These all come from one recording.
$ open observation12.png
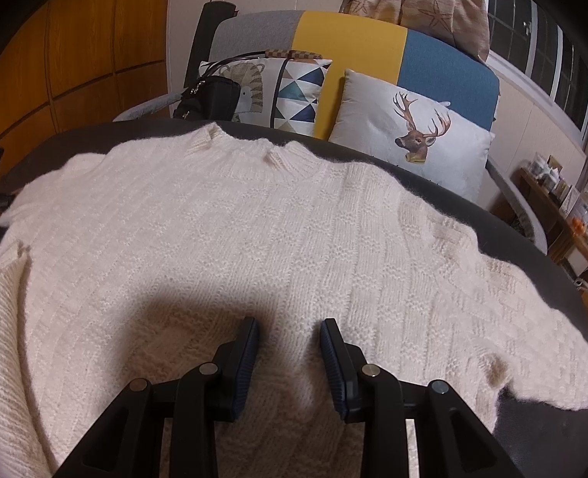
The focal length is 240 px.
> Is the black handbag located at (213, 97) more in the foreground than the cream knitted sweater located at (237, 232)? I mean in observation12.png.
Nope.
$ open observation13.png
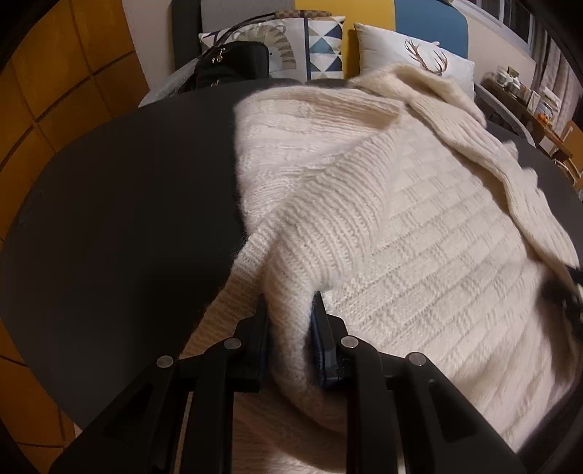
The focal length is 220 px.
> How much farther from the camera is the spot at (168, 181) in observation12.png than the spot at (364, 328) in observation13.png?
90 millimetres.
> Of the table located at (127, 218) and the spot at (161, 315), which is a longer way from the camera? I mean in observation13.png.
The table located at (127, 218).
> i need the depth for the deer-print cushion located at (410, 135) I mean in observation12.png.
Around 565 millimetres.
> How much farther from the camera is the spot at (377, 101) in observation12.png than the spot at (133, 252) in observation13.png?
424 millimetres.
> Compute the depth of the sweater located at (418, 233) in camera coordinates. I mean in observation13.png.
Around 140 millimetres.
